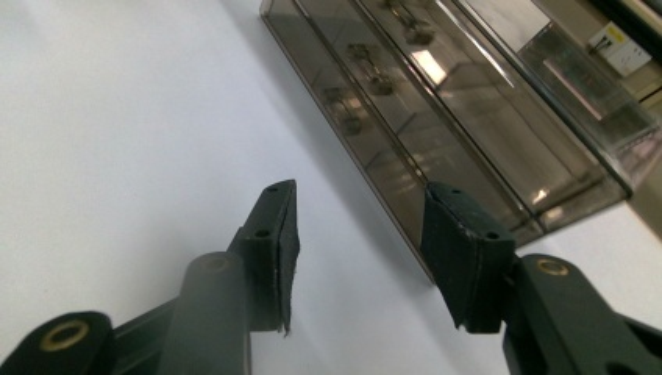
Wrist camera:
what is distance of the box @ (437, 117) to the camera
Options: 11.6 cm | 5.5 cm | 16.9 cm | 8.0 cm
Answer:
16.9 cm
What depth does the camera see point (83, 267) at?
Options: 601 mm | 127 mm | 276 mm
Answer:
127 mm
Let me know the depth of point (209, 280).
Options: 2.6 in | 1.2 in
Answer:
2.6 in
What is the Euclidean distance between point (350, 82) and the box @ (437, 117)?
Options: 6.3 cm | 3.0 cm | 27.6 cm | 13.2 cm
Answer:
6.3 cm
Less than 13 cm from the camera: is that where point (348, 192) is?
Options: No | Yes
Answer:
No
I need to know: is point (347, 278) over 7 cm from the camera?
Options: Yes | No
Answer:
Yes
